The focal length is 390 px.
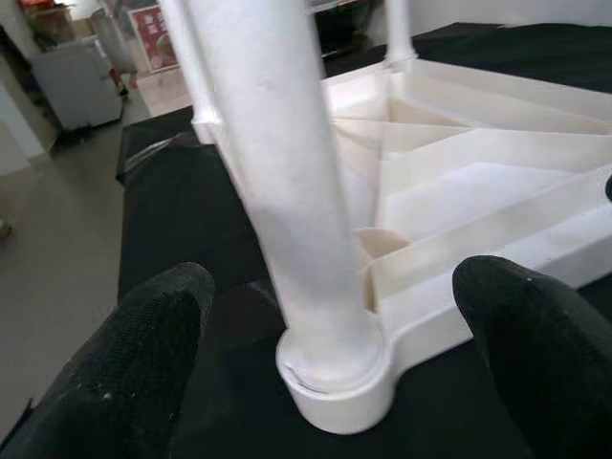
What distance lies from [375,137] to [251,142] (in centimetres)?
32.3

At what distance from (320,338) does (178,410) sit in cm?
8.7

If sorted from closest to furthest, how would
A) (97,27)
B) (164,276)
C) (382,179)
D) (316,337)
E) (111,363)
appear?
(111,363) < (164,276) < (316,337) < (382,179) < (97,27)

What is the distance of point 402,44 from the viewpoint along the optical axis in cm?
60.6

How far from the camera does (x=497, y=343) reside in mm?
82

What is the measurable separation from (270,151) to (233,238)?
0.791ft

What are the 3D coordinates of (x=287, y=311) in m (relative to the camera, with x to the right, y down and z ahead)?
(-0.010, 0.033, 0.160)

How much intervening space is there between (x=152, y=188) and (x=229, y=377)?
0.322m

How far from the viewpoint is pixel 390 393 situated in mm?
184

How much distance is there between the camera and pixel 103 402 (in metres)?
0.058

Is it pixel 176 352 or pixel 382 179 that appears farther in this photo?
pixel 382 179

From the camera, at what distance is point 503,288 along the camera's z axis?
8.1cm

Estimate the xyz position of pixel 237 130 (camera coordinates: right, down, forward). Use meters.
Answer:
(-0.022, -0.030, 0.118)

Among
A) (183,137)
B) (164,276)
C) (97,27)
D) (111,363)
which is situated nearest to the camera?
(111,363)

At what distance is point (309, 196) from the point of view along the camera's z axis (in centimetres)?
12.6

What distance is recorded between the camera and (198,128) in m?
0.566

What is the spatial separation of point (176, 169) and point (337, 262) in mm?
427

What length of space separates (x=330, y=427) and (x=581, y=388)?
14.2 cm

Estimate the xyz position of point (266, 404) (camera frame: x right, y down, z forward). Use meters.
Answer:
(-0.024, 0.092, 0.206)

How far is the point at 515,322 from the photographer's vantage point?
7.6cm

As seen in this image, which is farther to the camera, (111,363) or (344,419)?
(344,419)

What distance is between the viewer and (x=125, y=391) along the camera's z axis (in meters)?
0.061

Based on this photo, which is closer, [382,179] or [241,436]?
[241,436]
